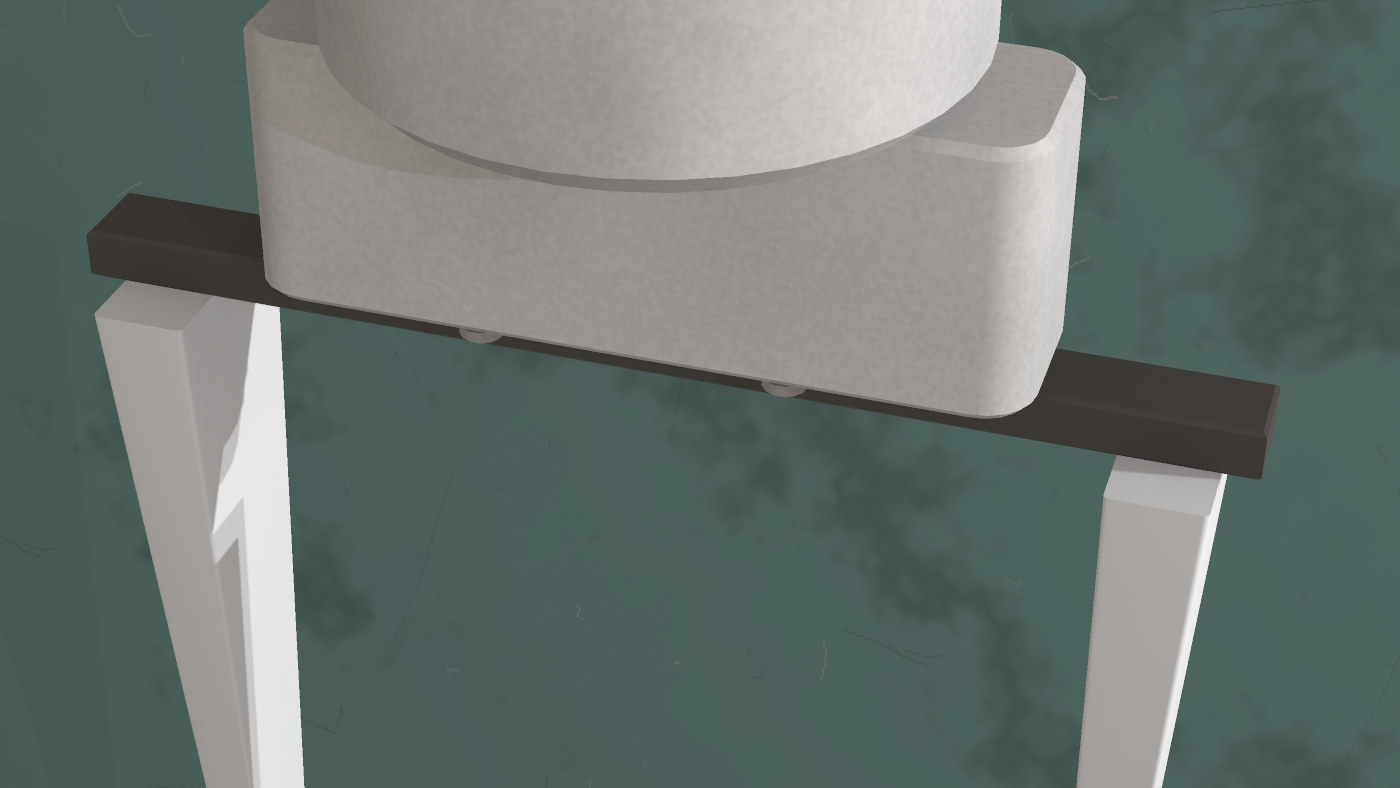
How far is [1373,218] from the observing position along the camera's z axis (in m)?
0.705

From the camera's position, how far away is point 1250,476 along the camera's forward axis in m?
0.288

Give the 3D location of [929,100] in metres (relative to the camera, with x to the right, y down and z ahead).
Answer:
(0.022, -0.028, 0.266)

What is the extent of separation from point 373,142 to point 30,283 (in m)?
0.555

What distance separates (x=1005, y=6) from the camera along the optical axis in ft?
2.353

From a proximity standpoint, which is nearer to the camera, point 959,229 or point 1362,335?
point 959,229

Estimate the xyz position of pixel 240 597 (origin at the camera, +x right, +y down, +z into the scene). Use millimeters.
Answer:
(-56, 25, 340)

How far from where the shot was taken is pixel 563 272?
0.292 meters

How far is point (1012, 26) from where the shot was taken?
71.8 centimetres

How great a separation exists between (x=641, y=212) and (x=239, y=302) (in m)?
0.063

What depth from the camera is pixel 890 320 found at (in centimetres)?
28.2

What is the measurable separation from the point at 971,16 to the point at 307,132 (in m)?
0.072

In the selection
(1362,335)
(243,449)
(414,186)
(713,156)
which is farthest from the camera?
(1362,335)

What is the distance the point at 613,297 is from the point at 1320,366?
459 mm

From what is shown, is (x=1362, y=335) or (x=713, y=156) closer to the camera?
(x=713, y=156)

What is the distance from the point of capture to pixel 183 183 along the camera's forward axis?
79.8cm

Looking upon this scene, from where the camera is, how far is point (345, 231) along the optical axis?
297 mm

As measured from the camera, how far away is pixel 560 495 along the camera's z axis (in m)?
0.790

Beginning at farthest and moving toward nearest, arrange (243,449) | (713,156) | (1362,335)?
1. (1362,335)
2. (243,449)
3. (713,156)

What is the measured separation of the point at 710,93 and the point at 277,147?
0.201 ft

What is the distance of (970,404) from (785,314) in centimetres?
2.1

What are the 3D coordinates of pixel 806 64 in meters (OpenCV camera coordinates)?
(0.010, -0.030, 0.254)
